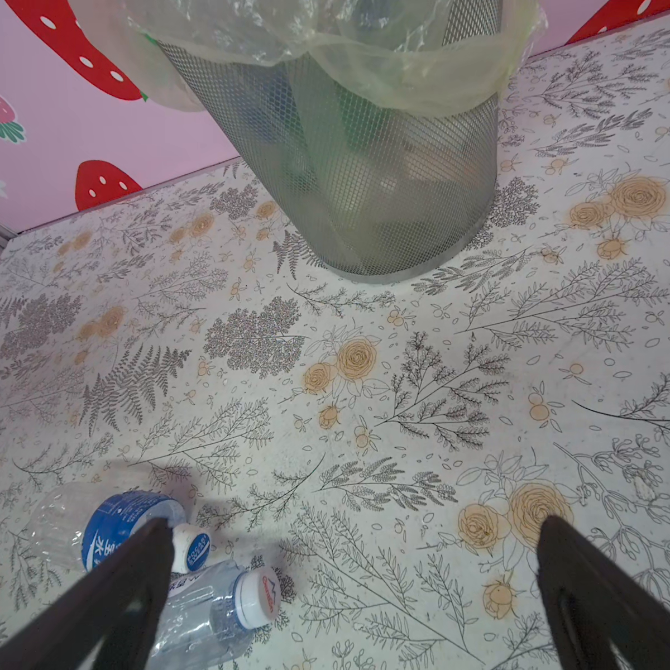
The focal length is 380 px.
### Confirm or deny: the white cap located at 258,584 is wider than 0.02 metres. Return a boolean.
true

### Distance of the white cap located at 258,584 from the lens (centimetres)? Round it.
That's 26 centimetres.

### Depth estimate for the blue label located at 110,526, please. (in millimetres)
292 millimetres, roughly.

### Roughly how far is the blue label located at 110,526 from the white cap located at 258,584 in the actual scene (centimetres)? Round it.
About 13 centimetres.

